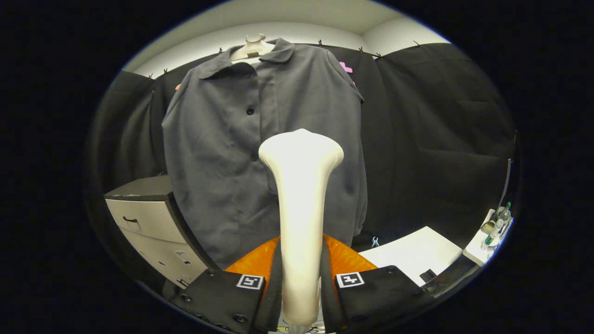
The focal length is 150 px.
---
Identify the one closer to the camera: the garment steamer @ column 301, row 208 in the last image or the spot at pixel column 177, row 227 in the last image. The garment steamer @ column 301, row 208 in the last image.
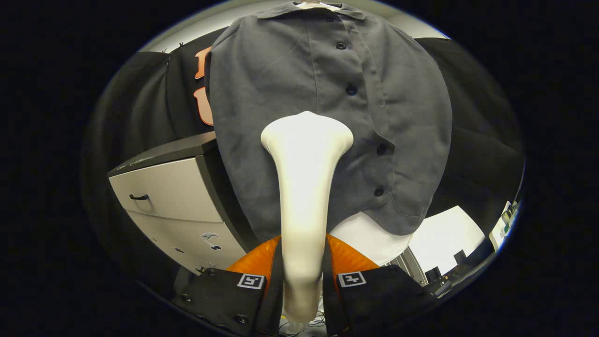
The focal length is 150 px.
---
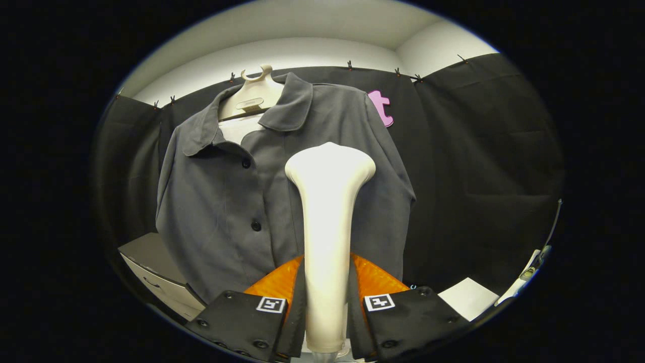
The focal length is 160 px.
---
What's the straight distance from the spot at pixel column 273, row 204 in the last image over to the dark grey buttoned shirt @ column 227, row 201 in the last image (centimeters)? Around 8.1 centimetres.
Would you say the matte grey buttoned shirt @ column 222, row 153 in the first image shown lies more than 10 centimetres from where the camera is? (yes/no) Yes.
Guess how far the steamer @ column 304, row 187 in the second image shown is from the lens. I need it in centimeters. Around 13.1 centimetres.
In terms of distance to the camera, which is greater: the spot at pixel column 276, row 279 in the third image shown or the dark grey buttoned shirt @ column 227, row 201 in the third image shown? The dark grey buttoned shirt @ column 227, row 201 in the third image shown.
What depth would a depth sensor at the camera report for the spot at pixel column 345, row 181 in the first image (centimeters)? Around 30.7 centimetres.
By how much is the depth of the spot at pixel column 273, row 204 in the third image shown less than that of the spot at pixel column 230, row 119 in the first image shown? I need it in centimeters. 4.3 centimetres.
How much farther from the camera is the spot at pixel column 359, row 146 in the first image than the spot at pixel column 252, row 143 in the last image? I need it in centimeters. 5.3 centimetres.
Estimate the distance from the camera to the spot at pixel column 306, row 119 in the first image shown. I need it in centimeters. Around 30.2 centimetres.
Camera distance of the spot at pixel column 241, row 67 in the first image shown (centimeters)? Around 23.6 centimetres.
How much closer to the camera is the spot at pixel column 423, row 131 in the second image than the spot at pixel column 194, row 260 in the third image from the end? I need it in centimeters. 12.0 centimetres.
